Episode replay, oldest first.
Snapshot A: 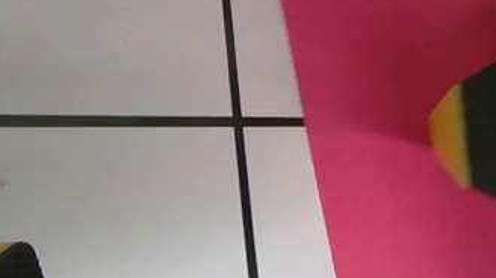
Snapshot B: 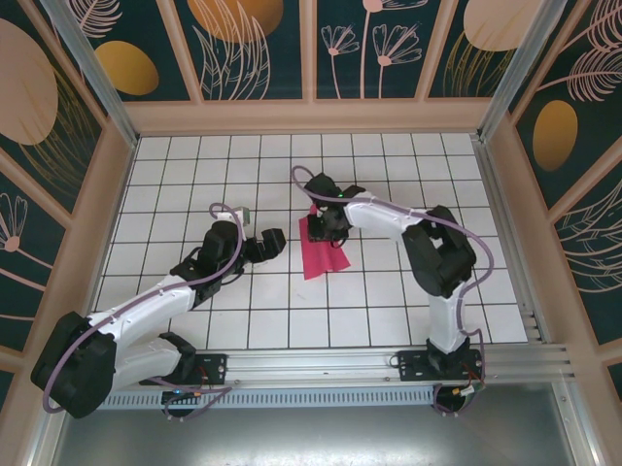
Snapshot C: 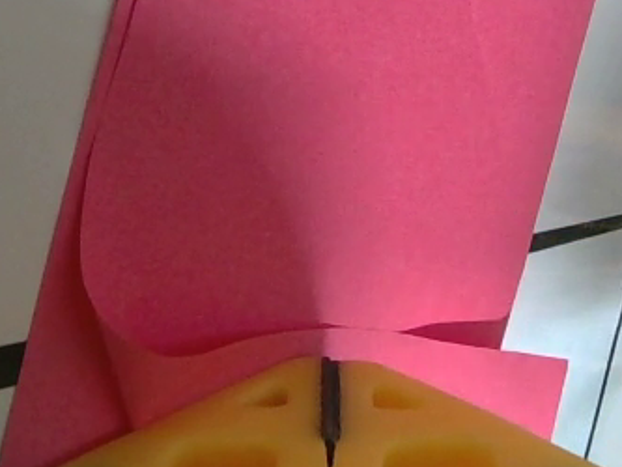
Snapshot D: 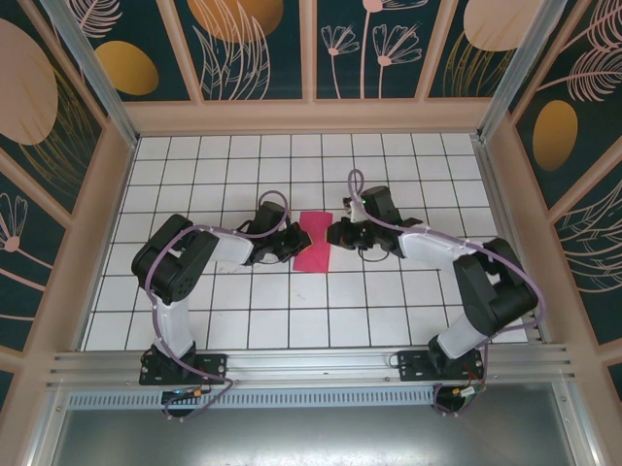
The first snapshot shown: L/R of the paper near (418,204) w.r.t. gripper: right
